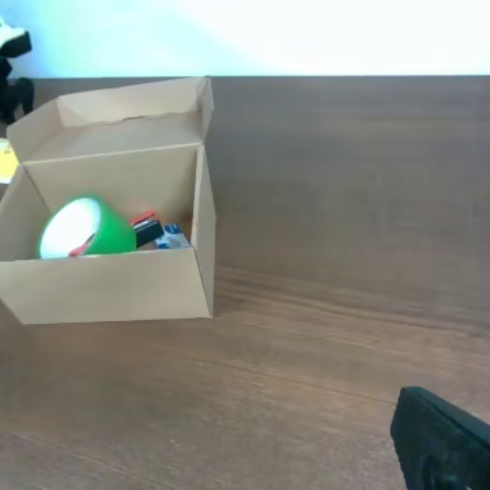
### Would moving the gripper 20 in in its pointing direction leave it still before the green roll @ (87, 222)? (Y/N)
N

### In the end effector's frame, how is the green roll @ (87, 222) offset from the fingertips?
3.7 in to the left, then 3.3 in down, then 12.5 in forward

